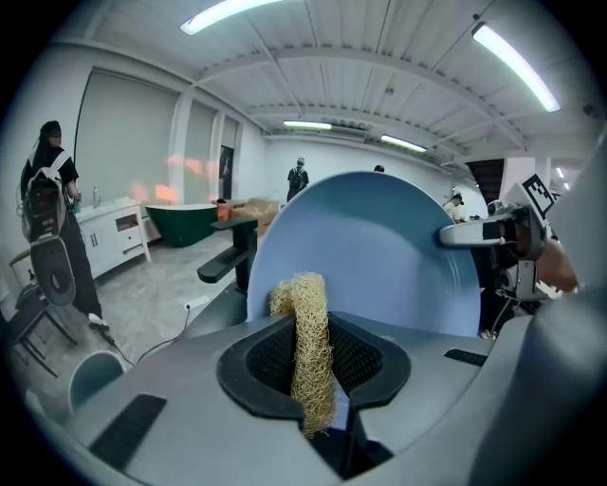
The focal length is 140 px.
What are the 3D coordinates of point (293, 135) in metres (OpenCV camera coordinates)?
(-0.464, -3.257, 3.789)

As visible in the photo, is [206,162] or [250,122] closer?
[206,162]

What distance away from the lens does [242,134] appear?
3.044 m

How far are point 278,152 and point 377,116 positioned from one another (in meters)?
3.130

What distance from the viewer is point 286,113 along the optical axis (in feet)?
8.646

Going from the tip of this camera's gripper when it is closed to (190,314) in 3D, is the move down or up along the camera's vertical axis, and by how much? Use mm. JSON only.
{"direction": "down", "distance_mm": 526}

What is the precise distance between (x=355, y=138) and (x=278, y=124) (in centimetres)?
233.4

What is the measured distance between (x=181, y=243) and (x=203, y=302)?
4.398 feet

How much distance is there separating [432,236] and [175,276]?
1974 millimetres

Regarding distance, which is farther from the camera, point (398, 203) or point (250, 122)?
point (250, 122)

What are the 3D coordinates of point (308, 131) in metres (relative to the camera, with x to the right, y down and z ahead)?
(-0.002, -3.380, 3.765)

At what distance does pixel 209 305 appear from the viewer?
0.877ft

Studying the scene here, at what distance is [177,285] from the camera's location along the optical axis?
1.122m

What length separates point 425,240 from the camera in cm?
15.8

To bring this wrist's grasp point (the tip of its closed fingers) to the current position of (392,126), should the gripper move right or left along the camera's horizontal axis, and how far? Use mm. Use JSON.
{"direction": "right", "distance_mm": 1799}

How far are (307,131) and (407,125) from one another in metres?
2.788

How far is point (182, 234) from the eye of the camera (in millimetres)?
1719

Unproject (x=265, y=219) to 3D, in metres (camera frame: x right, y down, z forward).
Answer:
(-0.814, -0.413, 2.602)

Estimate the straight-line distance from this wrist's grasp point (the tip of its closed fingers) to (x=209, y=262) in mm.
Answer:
218

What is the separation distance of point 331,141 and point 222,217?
355.8 centimetres

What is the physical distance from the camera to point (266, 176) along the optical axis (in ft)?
14.895

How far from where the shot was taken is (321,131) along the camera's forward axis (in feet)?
11.554

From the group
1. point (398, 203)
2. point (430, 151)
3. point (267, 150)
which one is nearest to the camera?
point (398, 203)

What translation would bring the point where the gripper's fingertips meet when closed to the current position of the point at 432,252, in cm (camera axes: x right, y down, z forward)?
(15.5, -3.9, 4.6)

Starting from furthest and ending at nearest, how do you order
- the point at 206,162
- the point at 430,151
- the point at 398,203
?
the point at 430,151, the point at 206,162, the point at 398,203

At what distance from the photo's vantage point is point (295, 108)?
255.9 centimetres

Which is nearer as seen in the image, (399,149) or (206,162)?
(206,162)
